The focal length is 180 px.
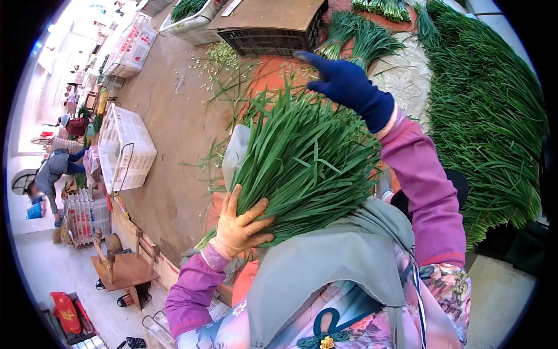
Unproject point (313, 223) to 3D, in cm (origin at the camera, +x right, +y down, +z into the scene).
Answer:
(7.4, 10.4, 36.5)

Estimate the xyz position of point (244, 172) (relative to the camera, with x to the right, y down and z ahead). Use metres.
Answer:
(-0.070, -0.005, 0.360)

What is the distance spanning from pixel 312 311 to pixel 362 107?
285 millimetres

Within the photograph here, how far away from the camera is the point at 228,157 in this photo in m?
0.415

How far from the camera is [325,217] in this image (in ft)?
1.195

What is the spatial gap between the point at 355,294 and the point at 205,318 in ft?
0.864

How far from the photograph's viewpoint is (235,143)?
1.457 feet

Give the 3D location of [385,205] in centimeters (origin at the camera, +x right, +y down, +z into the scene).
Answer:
(27.7, 8.0, 39.9)

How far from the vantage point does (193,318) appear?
21.3 centimetres

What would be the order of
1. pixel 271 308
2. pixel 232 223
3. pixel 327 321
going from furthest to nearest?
1. pixel 232 223
2. pixel 271 308
3. pixel 327 321

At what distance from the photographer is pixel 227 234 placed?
0.334m

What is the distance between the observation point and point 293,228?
1.212 feet

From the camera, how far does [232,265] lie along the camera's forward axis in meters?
0.930

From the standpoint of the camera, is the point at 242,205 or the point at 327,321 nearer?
the point at 327,321

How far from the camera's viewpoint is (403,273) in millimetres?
170

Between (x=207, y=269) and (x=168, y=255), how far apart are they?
4.045 feet

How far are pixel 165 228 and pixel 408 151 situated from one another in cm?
152.6

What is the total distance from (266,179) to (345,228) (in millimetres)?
189

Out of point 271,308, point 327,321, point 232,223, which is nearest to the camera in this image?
point 327,321

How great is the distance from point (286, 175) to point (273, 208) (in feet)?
0.221

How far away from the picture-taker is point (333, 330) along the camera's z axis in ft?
0.446
